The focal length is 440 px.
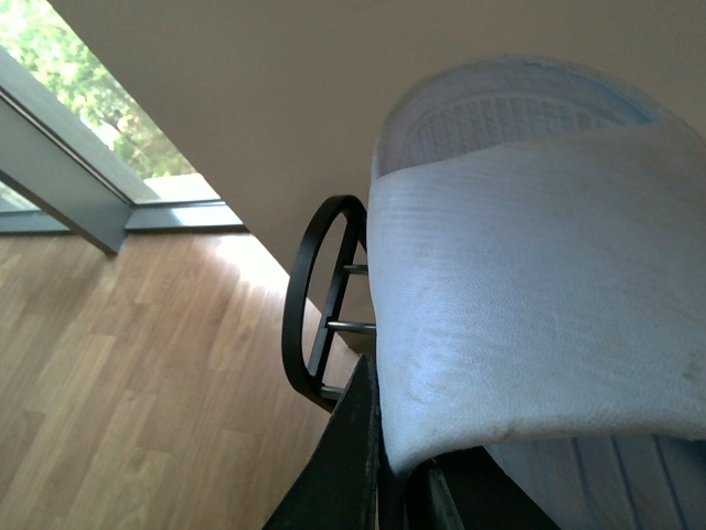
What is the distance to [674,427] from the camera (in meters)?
0.06

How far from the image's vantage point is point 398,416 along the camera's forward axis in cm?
7.0

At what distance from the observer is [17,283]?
5.032ft

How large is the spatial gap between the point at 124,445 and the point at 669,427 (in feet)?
3.85

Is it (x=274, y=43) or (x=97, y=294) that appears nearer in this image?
(x=274, y=43)

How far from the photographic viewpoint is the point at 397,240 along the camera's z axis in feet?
0.29

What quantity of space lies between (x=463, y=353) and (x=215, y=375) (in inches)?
40.82

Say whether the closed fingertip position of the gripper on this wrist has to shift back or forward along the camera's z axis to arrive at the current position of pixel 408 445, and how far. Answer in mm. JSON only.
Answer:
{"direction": "back", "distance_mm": 33}

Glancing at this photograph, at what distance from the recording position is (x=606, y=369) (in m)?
0.06

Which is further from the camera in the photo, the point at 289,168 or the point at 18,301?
the point at 18,301

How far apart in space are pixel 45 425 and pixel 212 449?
1.754ft

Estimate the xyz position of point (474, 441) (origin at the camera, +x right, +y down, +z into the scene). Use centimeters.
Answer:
(1.8, 2.5, 6.4)

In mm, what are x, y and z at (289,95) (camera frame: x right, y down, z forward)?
(-52, -142, 356)

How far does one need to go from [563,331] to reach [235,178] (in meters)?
0.45

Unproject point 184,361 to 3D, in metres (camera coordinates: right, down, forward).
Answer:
(-0.414, 0.225, 1.078)

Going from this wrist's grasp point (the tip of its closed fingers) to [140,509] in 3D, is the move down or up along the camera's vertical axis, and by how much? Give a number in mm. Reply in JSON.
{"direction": "down", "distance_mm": 477}

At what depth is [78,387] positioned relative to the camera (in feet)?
3.80

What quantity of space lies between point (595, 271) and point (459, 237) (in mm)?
23

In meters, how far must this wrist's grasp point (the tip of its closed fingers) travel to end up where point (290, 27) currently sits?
0.28

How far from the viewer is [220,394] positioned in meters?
0.99

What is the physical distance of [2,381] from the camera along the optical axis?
1.27 meters

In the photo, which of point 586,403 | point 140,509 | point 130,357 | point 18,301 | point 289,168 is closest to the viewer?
point 586,403

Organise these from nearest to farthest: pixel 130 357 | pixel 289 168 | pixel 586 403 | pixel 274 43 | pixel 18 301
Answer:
pixel 586 403 < pixel 274 43 < pixel 289 168 < pixel 130 357 < pixel 18 301

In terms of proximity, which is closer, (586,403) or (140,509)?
(586,403)

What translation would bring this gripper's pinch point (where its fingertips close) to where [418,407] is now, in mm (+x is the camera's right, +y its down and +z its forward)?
(2, -1, -32)

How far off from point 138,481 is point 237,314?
0.42 metres

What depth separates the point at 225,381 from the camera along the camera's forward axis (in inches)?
39.51
